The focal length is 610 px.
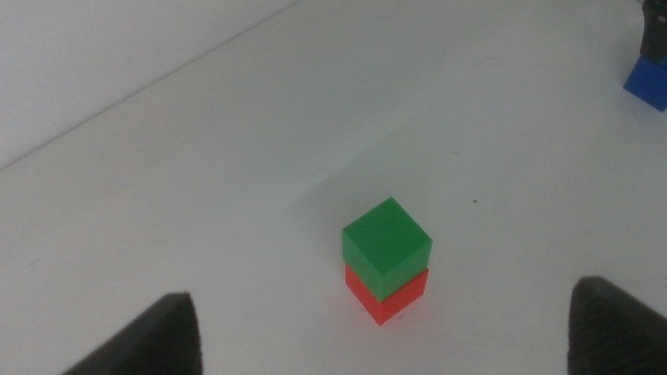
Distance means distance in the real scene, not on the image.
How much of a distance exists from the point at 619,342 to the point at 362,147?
561 millimetres

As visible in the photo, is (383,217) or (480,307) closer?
(383,217)

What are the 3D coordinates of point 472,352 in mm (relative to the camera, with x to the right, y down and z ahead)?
(119, 141, 517)

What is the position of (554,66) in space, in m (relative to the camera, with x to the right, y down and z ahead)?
(0.261, -0.143, 0.705)

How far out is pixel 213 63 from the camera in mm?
737

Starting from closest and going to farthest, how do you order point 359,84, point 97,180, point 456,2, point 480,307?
point 480,307 → point 97,180 → point 359,84 → point 456,2

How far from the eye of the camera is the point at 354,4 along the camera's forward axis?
788mm

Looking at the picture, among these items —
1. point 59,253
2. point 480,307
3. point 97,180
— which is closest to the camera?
point 480,307

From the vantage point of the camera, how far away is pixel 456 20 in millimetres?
763

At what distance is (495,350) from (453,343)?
35mm

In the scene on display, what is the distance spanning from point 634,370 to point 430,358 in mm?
443

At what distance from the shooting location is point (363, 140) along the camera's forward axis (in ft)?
2.162

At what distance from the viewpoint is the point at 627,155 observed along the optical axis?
0.622m

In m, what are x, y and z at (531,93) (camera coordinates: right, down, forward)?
(0.226, -0.107, 0.682)

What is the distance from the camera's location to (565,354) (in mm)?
510

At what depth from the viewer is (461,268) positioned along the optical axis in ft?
1.843

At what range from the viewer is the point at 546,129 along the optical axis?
25.58 inches

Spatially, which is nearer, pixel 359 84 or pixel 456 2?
pixel 359 84

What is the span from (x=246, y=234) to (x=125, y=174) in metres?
0.153

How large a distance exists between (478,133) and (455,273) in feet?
0.566

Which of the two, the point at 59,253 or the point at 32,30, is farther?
the point at 59,253

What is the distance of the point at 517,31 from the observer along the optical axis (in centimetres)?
74.5
